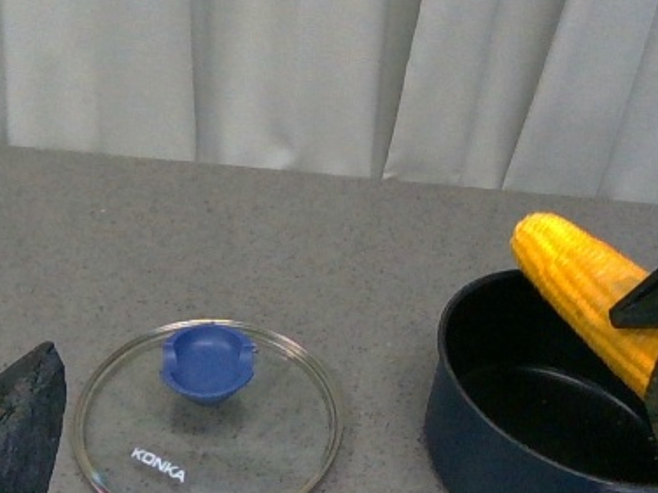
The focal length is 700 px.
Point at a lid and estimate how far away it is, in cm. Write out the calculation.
Location: (207, 423)
Endpoints: (74, 427), (342, 427)
Size in pixels = 342 - 74 = 268 px
Actual size: about 16.8 cm
Depth = focal length * actual size / size in pixels = 700 * 16.8 / 268 = 43.9 cm
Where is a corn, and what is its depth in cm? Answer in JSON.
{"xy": [580, 275], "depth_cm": 35.4}
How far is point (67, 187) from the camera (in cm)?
68.1
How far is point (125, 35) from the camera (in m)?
0.669
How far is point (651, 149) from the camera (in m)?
0.700
